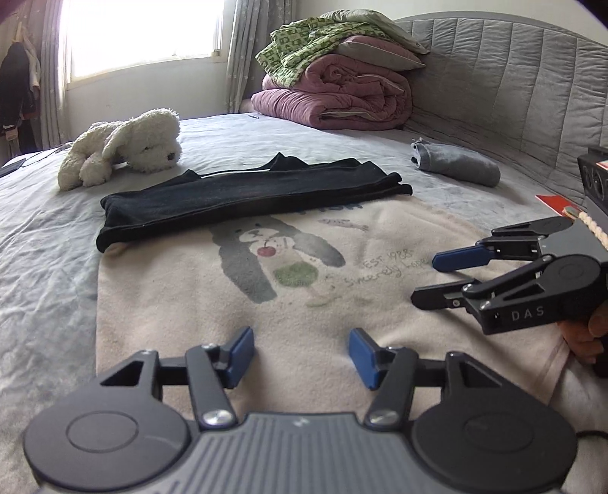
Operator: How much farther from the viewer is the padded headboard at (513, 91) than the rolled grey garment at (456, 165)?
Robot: 127 mm
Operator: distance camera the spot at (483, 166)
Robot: 498 mm
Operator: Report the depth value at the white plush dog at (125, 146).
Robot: 407 mm
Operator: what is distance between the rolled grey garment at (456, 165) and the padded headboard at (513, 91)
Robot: 595 mm
